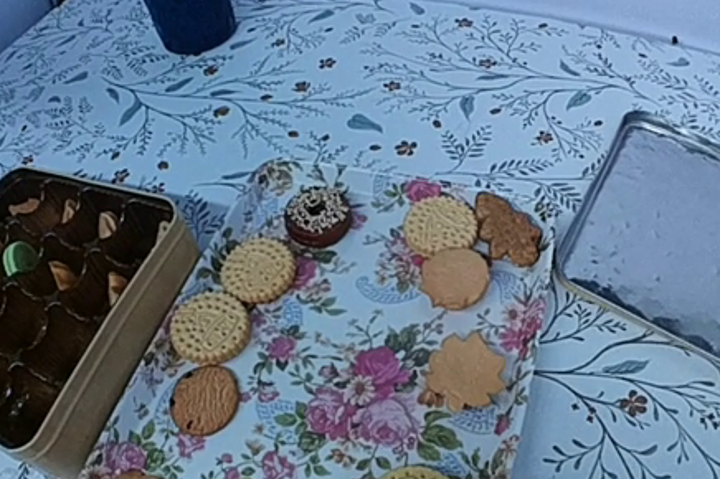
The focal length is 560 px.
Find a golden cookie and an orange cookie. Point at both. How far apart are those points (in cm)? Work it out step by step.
Golden cookie: at (440, 222), depth: about 34.8 cm
Orange cookie: at (454, 275), depth: about 31.7 cm
Difference in the image plane: about 3.1 cm
Depth difference = 34.8 - 31.7 = 3.1 cm
Total distance = sqrt(difference in the image plane^2 + depth difference^2) = sqrt(3.1^2 + 3.1^2) = 4.4 cm
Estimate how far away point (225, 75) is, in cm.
52.2
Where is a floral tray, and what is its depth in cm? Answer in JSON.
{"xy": [334, 362], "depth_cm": 31.0}
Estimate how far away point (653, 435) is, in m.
0.250
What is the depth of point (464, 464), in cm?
26.0
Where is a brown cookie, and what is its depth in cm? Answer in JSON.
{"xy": [205, 402], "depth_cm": 29.9}
